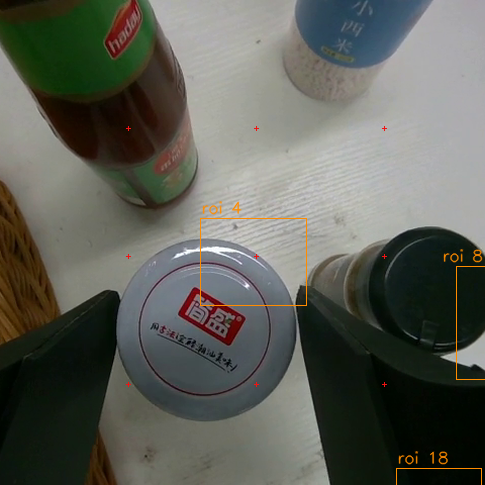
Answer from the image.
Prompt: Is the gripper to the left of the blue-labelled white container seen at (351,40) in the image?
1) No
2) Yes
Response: 2)

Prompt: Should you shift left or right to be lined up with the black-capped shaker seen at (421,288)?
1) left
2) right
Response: 2)

